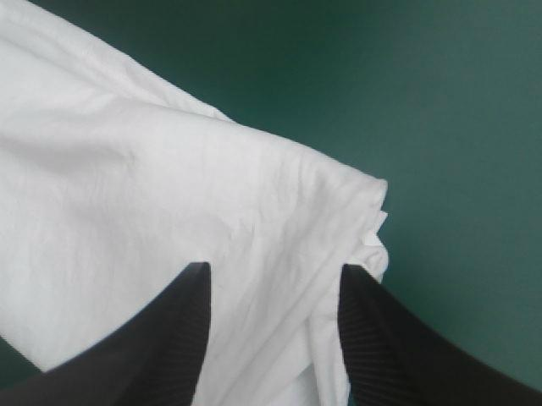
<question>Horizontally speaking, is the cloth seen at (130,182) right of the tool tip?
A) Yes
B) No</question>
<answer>B)</answer>
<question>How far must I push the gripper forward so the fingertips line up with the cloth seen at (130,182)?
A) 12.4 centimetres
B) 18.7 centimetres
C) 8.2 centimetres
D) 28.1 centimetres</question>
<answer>A)</answer>
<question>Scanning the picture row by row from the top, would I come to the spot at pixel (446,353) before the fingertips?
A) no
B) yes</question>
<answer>A)</answer>
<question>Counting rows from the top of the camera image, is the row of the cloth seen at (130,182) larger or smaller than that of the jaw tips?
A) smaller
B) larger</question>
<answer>A)</answer>
